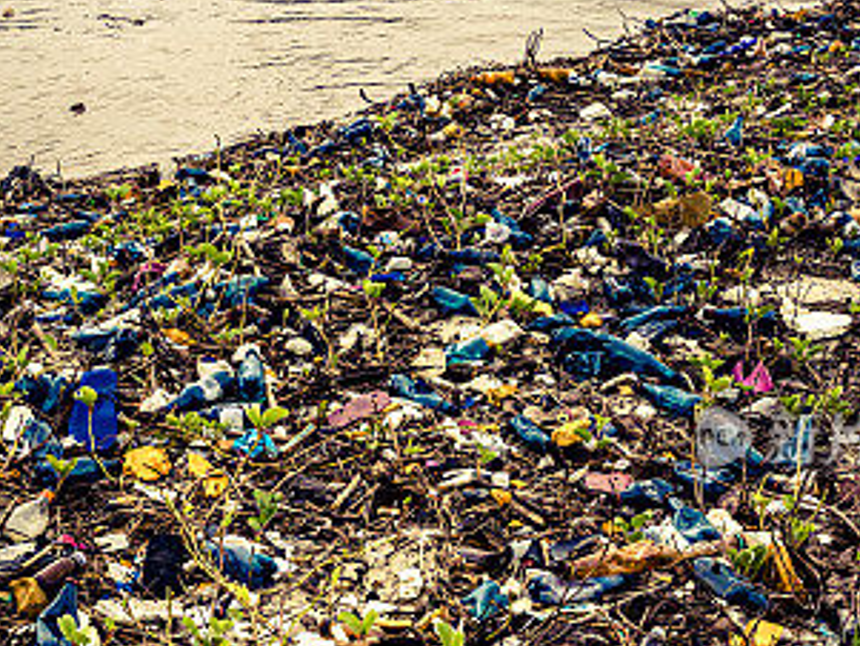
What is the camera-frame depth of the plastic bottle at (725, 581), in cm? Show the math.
Edge pixels: (695, 559), (761, 610)
Physical span across the view ≈ 24.3 cm
Apparent span = sqrt((761 - 695)^2 + (610 - 559)^2) = 83 px
Focal length ≈ 1120 px
Distance from the camera = focal length * physical span / apparent span = 1120 * 24.3 / 83 = 327.9 cm
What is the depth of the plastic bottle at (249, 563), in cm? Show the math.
Edge pixels: (209, 544), (280, 575)
Physical span across the view ≈ 23.9 cm
Apparent span = sqrt((280 - 209)^2 + (575 - 544)^2) = 77 px
Distance from the camera = focal length * physical span / apparent span = 1120 * 23.9 / 77 = 347.6 cm
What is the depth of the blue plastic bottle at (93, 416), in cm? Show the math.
Edge pixels: (95, 367), (95, 455)
Physical span across the view ≈ 32.9 cm
Apparent span = 455 - 367 = 88 px
Distance from the camera = focal length * physical span / apparent span = 1120 * 32.9 / 88 = 418.7 cm
